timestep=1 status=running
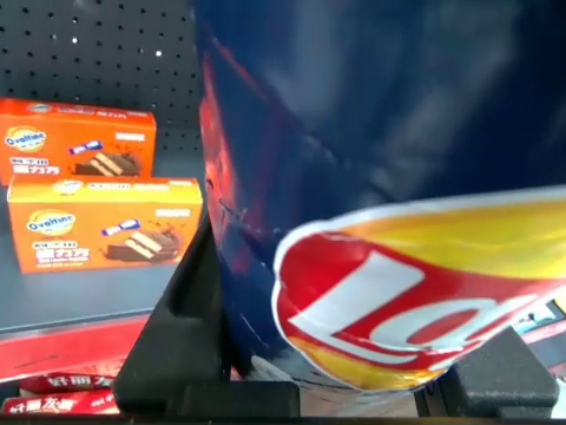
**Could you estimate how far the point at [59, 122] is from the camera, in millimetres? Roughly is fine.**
About 431 mm from the camera.

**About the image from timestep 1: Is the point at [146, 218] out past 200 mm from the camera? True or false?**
True.

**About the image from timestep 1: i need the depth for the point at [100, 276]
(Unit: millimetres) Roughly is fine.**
Roughly 406 mm from the viewpoint.

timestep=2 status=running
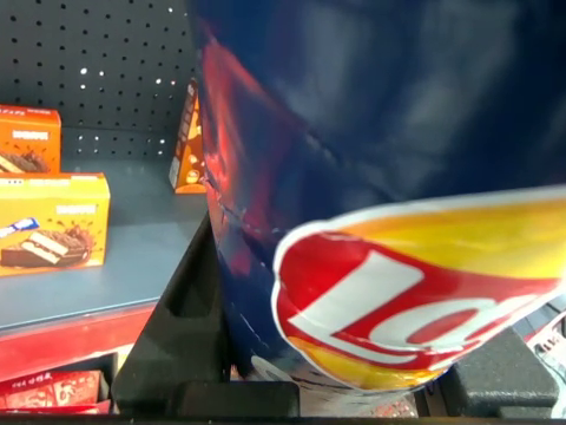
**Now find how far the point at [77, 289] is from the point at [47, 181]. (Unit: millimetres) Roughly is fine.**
About 111 mm.

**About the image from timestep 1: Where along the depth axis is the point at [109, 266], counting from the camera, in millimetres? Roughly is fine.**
About 413 mm.

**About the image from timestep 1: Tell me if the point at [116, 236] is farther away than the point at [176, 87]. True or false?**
False.

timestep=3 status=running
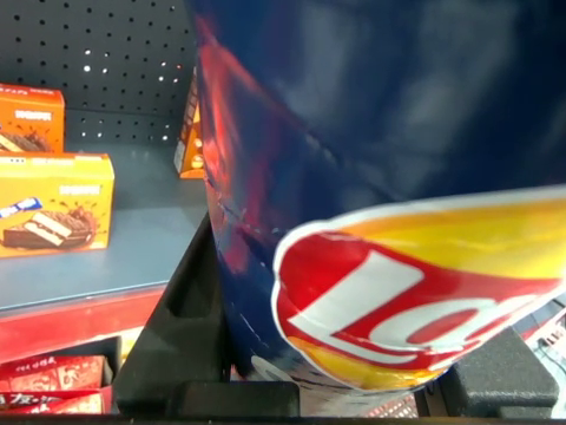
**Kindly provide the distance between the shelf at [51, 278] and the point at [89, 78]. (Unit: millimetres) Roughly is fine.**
Just about 271 mm.

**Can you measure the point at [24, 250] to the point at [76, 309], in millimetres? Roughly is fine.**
Around 81 mm.

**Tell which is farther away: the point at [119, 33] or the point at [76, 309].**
It's the point at [119, 33].

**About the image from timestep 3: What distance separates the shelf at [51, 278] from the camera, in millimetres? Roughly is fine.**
Its depth is about 366 mm.

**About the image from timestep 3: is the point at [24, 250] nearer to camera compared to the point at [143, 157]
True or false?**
True.

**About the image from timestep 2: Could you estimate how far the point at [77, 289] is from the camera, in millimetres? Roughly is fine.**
Depth: 387 mm.

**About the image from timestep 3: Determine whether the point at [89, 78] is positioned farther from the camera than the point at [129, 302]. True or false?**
True.

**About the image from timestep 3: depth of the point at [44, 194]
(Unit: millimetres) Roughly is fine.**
Around 344 mm.

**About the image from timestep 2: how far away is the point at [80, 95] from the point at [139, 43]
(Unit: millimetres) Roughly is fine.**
It comes to 103 mm.

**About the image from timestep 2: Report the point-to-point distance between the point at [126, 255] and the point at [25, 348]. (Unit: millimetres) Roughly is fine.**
~134 mm

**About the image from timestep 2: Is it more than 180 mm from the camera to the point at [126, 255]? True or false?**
True.

